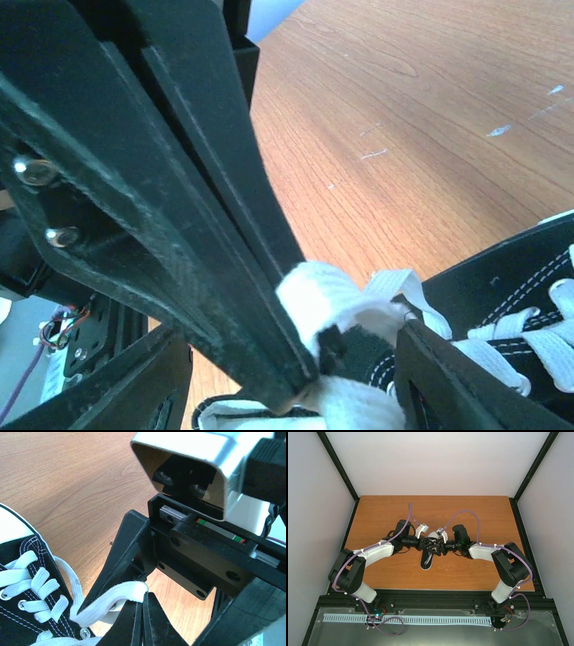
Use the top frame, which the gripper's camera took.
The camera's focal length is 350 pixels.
how far left-right is the shoe @ x=525, y=278 relative to the hand
(Unit: cm)
right: 9.4
I need the approach-axis distance from the fingertips to the shoe @ x=525, y=278. (Unit: cm) Digits only.
4.6
